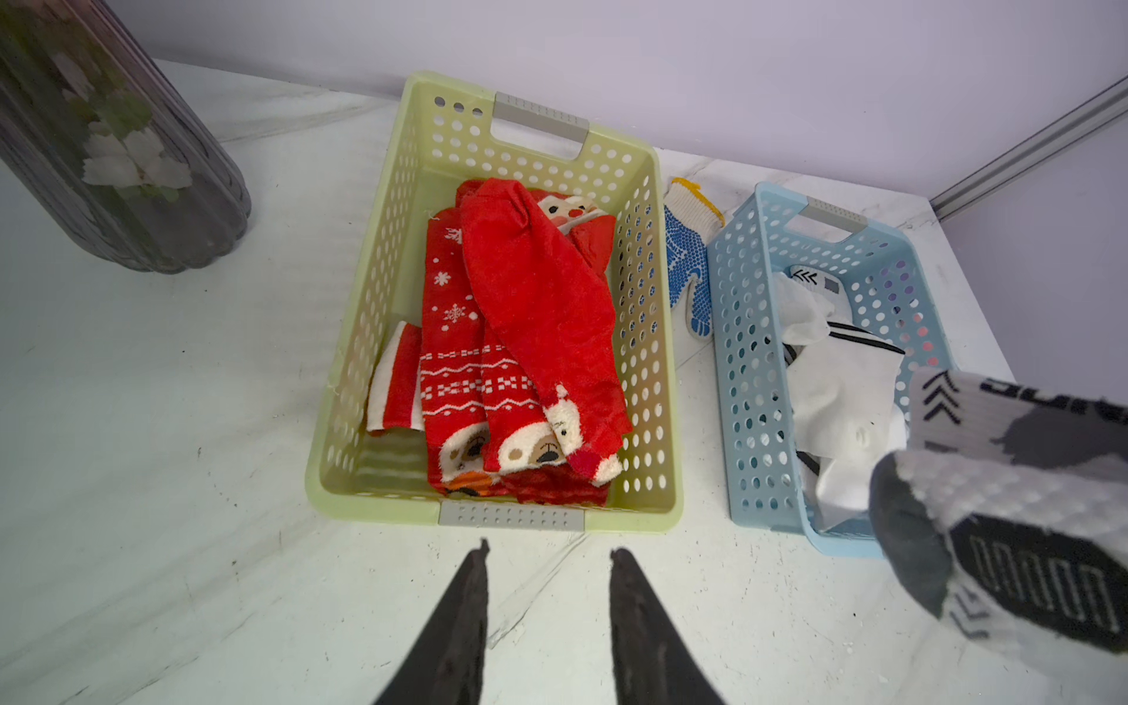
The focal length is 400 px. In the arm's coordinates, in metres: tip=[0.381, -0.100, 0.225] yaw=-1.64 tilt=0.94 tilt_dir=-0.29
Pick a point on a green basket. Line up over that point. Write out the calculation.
Green basket: pixel (512, 515)
Where the gripper would land: (468, 555)
Offset right in the image ≈ 0.013 m
Offset up in the image ≈ 0.020 m
Image right, in the arm's axes = (cos(yaw), sin(yaw)) = (cos(-1.64), sin(-1.64)) = (-0.069, -0.998)
Image up, in the arm's axes = (-sin(yaw), cos(yaw)) = (0.998, -0.069)
Move = offset right × image right + offset up × image up = 0.013 × (-0.069, -0.998) + 0.020 × (0.998, -0.069) = (0.019, -0.014) m
Target = tip + move = (0.381, -0.100) + (0.019, -0.014) = (0.400, -0.114) m
Length of the move = √(0.019² + (-0.014)²) = 0.024 m
Lined up before moving (within 0.02 m)? 0.024 ≥ 0.02, so no
